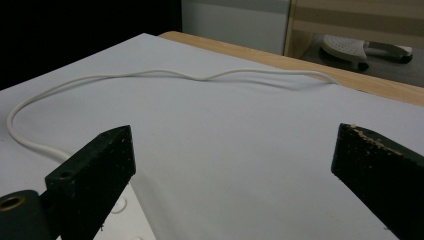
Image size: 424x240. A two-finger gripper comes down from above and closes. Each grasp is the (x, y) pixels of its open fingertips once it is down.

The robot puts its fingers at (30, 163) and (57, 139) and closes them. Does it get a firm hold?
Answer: Yes

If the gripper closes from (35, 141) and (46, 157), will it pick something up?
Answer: No

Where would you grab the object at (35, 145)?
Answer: [[33, 158], [53, 143]]

